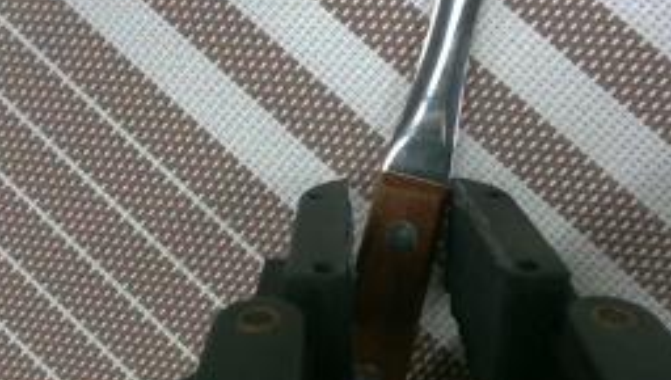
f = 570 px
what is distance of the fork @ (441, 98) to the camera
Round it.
The camera sees the fork @ (441, 98) at a depth of 10 centimetres.

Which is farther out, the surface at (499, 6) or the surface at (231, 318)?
Seen from the camera, of the surface at (499, 6) and the surface at (231, 318) the further one is the surface at (499, 6).

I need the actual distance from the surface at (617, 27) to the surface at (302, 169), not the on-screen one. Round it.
The distance separating the surface at (617, 27) and the surface at (302, 169) is roughly 6 centimetres.

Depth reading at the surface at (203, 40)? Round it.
The camera sees the surface at (203, 40) at a depth of 12 centimetres.

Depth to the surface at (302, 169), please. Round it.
The camera's distance to the surface at (302, 169) comes out to 11 centimetres.

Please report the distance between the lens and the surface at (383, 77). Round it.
The surface at (383, 77) is at a depth of 11 centimetres.

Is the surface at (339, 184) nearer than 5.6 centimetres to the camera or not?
No

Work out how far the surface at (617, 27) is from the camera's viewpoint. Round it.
The photo places the surface at (617, 27) at a depth of 10 centimetres.

